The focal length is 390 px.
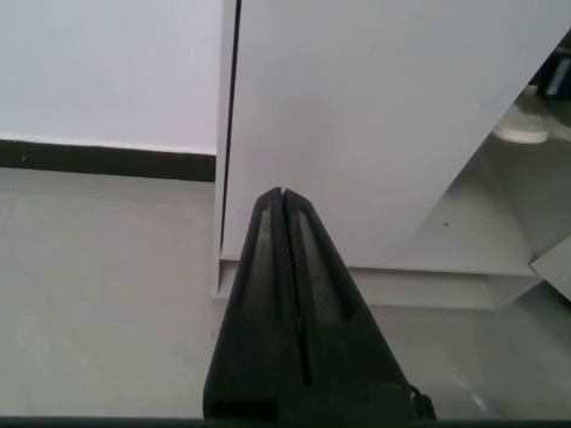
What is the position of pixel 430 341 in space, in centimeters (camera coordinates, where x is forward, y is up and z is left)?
(65.7, -21.2, -23.7)

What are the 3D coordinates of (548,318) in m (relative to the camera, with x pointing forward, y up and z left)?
(0.724, -0.186, -0.468)

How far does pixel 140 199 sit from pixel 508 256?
62.0cm

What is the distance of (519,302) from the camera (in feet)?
2.408

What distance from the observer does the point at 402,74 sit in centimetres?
31.6

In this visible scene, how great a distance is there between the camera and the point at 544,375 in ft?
2.171

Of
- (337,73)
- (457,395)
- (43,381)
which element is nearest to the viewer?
(337,73)

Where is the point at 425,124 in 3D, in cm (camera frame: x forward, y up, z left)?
(35.9, 8.1, -12.4)

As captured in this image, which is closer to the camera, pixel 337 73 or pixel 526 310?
pixel 337 73

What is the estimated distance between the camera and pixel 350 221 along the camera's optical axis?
1.534ft

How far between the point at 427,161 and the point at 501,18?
139mm

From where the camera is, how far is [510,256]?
1.995ft

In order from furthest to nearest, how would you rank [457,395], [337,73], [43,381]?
[457,395], [43,381], [337,73]

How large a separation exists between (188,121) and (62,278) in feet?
1.102

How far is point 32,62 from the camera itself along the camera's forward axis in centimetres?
55.7

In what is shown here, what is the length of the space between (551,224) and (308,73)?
0.480m

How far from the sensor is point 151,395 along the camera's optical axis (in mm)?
523

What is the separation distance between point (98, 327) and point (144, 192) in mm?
264

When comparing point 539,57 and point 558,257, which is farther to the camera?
point 558,257

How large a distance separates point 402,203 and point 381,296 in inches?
10.46

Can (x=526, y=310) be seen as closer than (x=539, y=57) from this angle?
No

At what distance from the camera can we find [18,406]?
480mm

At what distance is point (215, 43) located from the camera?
1.841ft
